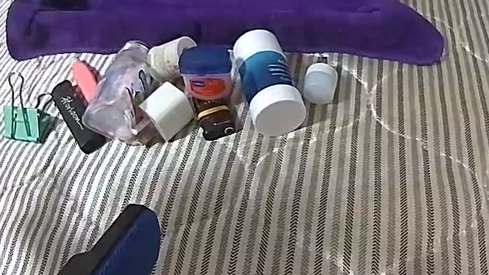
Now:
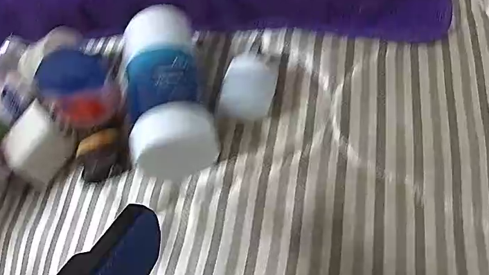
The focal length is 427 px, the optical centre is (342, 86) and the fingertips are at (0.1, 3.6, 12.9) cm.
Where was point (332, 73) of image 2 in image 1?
[369, 78]
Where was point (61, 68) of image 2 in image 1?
[194, 59]
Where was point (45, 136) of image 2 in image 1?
[179, 103]
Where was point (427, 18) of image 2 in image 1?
[427, 50]
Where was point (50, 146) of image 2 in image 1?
[182, 110]
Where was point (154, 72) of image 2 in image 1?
[266, 67]
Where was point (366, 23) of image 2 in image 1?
[389, 51]
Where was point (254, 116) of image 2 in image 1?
[324, 99]
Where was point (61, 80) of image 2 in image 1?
[195, 66]
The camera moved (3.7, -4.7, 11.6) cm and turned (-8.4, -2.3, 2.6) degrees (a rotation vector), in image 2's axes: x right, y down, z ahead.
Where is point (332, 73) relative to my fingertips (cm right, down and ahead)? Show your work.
Match in image 1: (369, 78)
Lens distortion: small
Without the rotation = (369, 78) rotated by (8.4, 2.3, -2.6) degrees = (385, 13)
Shift in y = 13 - 73 = -60 px
Pixels from centre = 13 - 86 = -73 px
Depth = (focal length * move down - pixels from centre * move ahead) / shift = (427 * (-4.7) - (-73) * 11.6) / (-60) = (-2006.9 - (-846.8)) / (-60) = -1160.1 / (-60) = 19.3 cm
Right of the camera = (x - centre x) * depth / focal length = (332 - 342) * 19.3 / 427 = -0.5 cm
Down from the camera = (y - centre y) * depth / focal length = (73 - 86) * 19.3 / 427 = -0.6 cm
From the fingertips = (right, down, depth) - fingertips = (-0.5, -0.6, 19.3) - (0.1, 3.6, 12.9) = (-0.6, -4.2, 6.4) cm
Would closing now pinch that exact spot? no
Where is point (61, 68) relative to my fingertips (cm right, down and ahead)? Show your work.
Match in image 1: (194, 59)
Lens distortion: too large to triangulate
Depth: about 15.8 cm
Right of the camera: about -12.3 cm
Down from the camera: about -0.8 cm
From the fingertips = (right, down, depth) - fingertips = (-12.3, -0.8, 15.8) - (0.1, 3.6, 12.9) = (-12.4, -4.4, 2.9) cm
Would closing now pinch that exact spot? no
